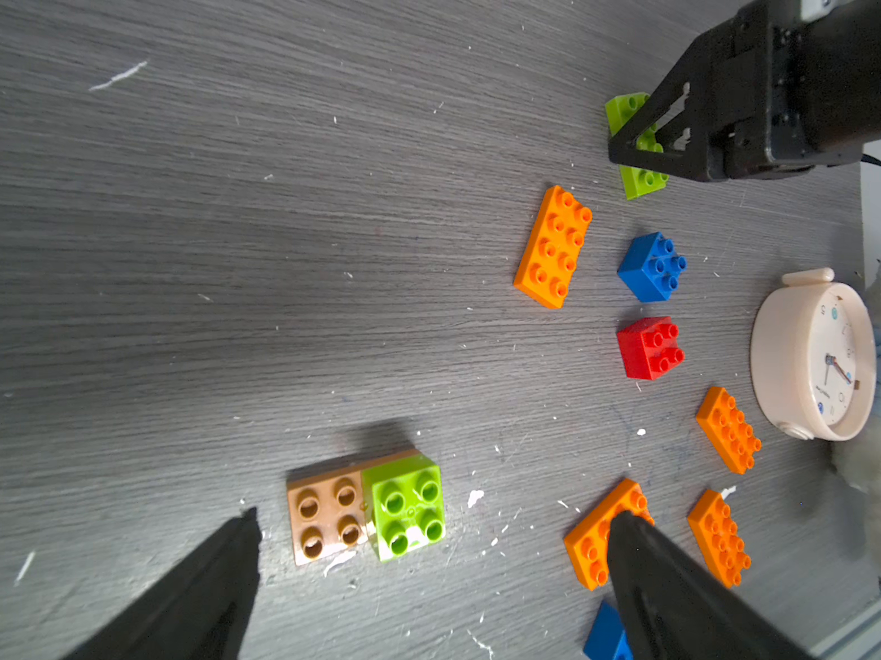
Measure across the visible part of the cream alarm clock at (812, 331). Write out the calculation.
True size ≈ 13.4 cm
Edges: (812, 270), (812, 438)
Size in pixels = 438 - 270 = 168 px
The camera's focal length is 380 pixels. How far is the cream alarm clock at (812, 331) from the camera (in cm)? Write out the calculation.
Depth = focal length × true size / size in pixels = 380 × 13.4 / 168 = 30.3 cm
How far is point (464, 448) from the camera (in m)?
0.209
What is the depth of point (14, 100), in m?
0.137
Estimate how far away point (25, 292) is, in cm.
13.6
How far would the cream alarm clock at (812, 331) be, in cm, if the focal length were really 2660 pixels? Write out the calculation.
Depth = focal length × true size / size in pixels = 2660 × 13.4 / 168 = 212.2 cm
